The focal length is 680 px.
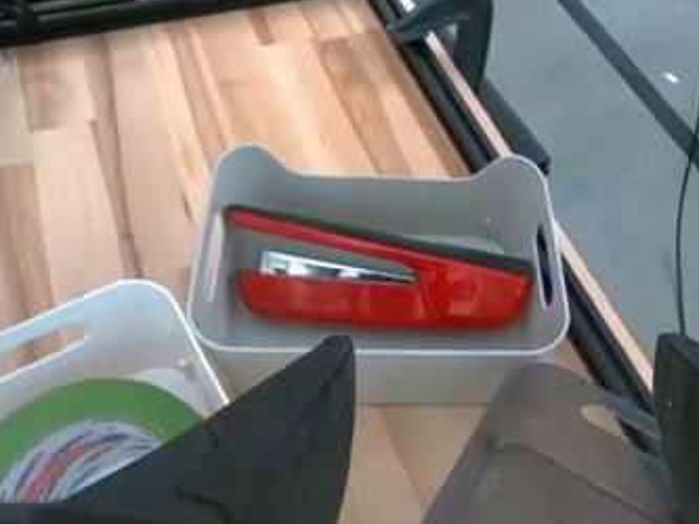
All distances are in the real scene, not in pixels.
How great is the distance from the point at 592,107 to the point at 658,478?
161.9 centimetres

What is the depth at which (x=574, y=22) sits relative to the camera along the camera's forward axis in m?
2.002

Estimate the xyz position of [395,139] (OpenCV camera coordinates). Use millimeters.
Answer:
(38, -96, 527)

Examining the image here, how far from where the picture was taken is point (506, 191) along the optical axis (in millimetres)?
421

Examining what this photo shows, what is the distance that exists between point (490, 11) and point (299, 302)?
0.336m

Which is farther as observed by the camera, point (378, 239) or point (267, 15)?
point (267, 15)

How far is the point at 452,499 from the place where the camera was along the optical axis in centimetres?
33.0

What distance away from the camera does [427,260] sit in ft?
1.309

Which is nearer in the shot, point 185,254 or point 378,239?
point 378,239

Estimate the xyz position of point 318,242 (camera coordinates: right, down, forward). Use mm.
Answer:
(-17, -12, 407)

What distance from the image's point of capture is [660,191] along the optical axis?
5.264 feet

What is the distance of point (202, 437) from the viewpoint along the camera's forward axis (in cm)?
7.3

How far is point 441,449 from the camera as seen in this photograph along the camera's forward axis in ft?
1.274

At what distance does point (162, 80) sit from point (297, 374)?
1.700 ft

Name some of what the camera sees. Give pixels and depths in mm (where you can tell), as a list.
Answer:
- grey bin [506,214]: 429 mm
- red stapler [380,284]: 405 mm
- clear bin [548,483]

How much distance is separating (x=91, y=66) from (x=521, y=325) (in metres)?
0.404

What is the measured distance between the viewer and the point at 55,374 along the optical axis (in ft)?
1.238

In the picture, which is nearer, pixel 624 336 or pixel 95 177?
pixel 624 336
